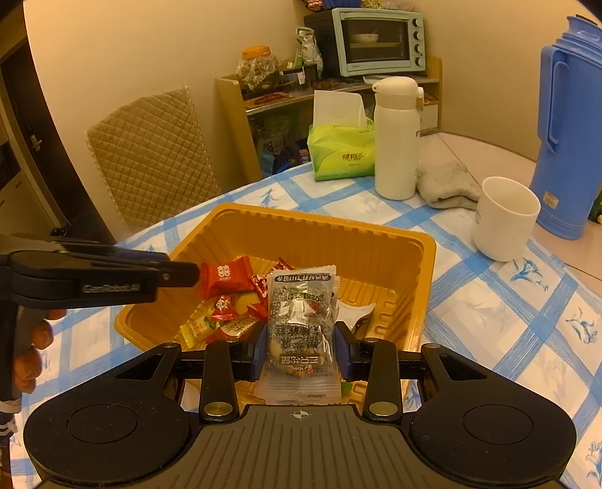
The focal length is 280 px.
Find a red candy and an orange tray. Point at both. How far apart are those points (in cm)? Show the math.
Red candy: at (230, 277), depth ≈ 32.1 cm
Orange tray: at (383, 265), depth ≈ 29.2 cm
Difference across the image ≈ 17.0 cm
Depth difference = 32.1 - 29.2 = 2.9 cm
Straight-line distance = √(difference across the image² + depth difference²) = √(17.0² + 2.9²) = 17.2 cm
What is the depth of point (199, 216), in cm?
47.5
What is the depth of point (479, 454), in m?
0.037
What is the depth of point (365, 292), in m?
0.306
